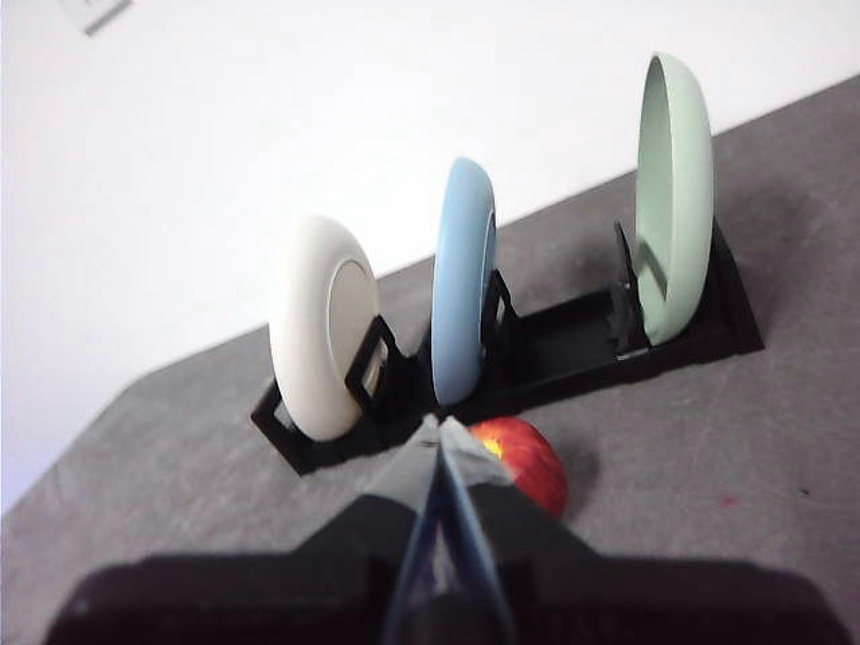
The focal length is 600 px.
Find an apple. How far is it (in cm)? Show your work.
Pixel: (527, 464)
Opposite edges: (494, 419), (566, 503)
Apparent span = √((566 - 494)² + (503 - 419)²) = 111 px
True span ≈ 6.4 cm
Distance = focal length × true span / apparent span = 600 × 6.4 / 111 = 34.6 cm
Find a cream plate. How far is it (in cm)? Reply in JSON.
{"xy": [320, 329], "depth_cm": 46.0}
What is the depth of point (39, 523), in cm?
76.8
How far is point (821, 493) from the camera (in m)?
0.306
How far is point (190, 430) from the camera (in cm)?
77.3
